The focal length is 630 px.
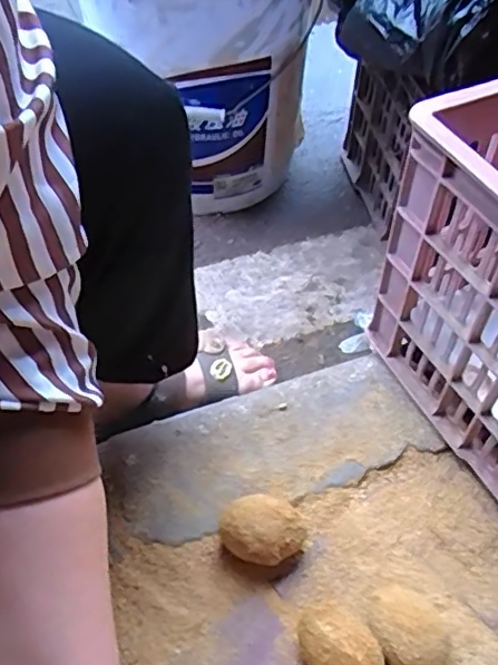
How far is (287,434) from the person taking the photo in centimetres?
56.1

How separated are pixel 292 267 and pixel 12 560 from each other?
0.609 meters

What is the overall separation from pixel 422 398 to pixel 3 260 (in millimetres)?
417

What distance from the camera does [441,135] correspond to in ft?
1.385

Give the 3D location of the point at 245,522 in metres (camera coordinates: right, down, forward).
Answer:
(-0.002, 0.143, 0.467)

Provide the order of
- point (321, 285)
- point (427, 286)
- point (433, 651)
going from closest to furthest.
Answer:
point (433, 651)
point (427, 286)
point (321, 285)

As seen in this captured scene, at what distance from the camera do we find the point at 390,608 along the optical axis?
43.1 centimetres

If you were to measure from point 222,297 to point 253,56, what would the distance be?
11.30 inches

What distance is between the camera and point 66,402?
285 mm

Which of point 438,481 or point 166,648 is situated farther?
point 438,481

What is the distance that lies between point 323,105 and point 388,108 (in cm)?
29.2

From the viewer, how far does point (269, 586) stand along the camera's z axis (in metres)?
0.484

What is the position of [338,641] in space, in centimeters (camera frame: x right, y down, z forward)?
(6.0, 20.6, 41.4)

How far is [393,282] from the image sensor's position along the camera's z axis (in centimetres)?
56.2

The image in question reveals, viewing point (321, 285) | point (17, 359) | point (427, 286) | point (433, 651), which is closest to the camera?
point (17, 359)

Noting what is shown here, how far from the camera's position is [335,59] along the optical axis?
102.4 centimetres

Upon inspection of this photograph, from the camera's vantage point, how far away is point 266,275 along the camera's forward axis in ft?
2.711

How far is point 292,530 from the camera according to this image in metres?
0.471

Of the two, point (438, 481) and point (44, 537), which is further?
point (438, 481)

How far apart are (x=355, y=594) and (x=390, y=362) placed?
0.716 feet

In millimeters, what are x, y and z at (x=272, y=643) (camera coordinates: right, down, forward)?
(17, 228, 456)

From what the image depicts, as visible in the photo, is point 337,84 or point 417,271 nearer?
point 417,271

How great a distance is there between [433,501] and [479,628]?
0.102m
